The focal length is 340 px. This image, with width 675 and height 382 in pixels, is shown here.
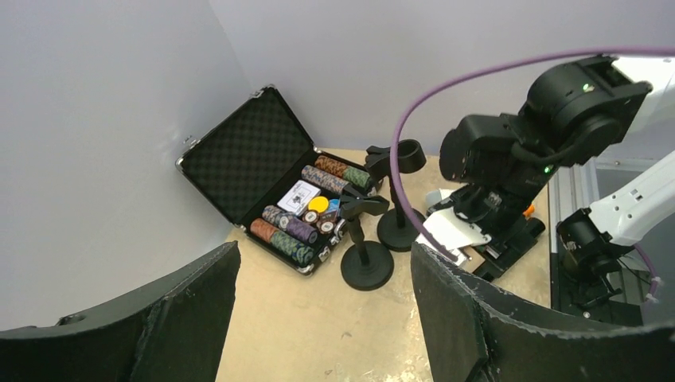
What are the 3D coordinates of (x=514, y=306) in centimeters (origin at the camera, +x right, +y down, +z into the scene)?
(4.1, 2.7, 8.0)

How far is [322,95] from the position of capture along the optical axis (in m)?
0.871

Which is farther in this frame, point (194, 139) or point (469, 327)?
point (194, 139)

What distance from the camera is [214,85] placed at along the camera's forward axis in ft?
2.669

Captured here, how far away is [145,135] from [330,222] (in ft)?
1.366

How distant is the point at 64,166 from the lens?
1.798 feet

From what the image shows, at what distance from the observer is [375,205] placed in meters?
0.549

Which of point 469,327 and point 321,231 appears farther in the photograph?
point 321,231

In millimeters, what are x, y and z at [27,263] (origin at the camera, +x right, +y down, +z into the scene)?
(-481, 105, 516)

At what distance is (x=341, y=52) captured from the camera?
75.6cm

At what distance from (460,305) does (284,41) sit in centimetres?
81.1

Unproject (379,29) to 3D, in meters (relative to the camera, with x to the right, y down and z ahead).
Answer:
(0.074, -0.332, 0.690)

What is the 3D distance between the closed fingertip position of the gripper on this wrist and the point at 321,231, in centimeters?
61.2

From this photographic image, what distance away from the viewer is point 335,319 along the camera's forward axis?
0.655 m

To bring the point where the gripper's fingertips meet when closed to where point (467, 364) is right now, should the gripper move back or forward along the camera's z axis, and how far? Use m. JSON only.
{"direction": "back", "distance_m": 0.064}

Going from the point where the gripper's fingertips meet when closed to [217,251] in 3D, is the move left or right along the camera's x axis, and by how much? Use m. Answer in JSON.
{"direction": "left", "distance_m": 0.039}

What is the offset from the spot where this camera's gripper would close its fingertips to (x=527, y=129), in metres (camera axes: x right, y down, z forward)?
(0.190, -0.088, 0.187)

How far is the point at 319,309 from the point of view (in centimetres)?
67.4

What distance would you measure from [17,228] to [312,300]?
0.489 metres

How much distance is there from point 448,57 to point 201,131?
0.567 meters

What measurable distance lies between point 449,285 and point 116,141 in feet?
2.286

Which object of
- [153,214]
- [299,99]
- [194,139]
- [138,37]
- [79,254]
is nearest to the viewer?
[79,254]

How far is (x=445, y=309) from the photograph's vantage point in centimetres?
10.1

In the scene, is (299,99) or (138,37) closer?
(138,37)

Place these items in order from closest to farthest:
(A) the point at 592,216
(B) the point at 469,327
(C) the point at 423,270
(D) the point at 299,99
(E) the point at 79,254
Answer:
(B) the point at 469,327
(C) the point at 423,270
(A) the point at 592,216
(E) the point at 79,254
(D) the point at 299,99

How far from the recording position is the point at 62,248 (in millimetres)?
555

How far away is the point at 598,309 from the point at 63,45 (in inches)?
37.58
